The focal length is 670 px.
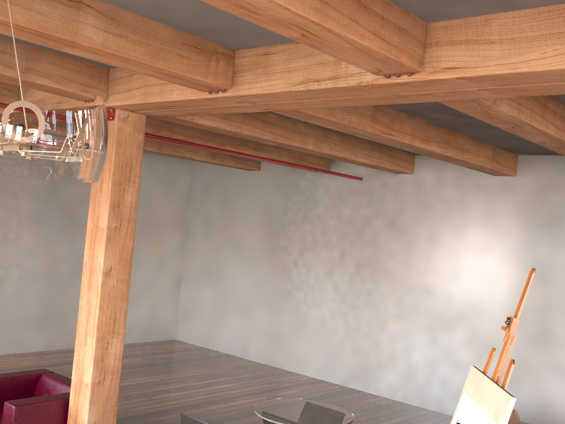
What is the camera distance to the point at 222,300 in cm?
1150

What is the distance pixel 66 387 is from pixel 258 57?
3687 millimetres

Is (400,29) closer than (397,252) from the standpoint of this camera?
Yes

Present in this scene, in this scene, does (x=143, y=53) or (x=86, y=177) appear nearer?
(x=86, y=177)

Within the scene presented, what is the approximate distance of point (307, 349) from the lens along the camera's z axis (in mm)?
10193

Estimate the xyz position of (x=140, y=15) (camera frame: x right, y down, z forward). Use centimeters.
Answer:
(-83, -116, 394)

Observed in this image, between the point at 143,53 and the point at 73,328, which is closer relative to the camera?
the point at 143,53

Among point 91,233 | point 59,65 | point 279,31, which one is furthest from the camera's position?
point 91,233

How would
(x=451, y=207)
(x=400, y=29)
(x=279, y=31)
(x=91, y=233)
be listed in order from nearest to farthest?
1. (x=279, y=31)
2. (x=400, y=29)
3. (x=91, y=233)
4. (x=451, y=207)

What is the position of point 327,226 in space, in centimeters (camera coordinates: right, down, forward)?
(68, 22, 1012)

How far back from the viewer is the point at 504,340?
11.0 feet

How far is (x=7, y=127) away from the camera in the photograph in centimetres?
163

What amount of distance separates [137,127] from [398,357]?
520cm

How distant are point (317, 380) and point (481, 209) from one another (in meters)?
3.56

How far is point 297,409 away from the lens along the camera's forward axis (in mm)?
4846

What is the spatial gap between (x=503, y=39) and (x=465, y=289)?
5759 millimetres

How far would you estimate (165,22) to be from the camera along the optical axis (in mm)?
4025

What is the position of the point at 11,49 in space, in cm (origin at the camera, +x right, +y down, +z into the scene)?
(-196, -117, 488)

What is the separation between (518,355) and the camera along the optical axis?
804 centimetres

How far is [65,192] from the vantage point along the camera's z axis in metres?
10.4

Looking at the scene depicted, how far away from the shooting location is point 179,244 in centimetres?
1219

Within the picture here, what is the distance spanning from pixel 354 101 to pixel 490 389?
1.98 m

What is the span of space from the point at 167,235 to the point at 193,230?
19.2 inches
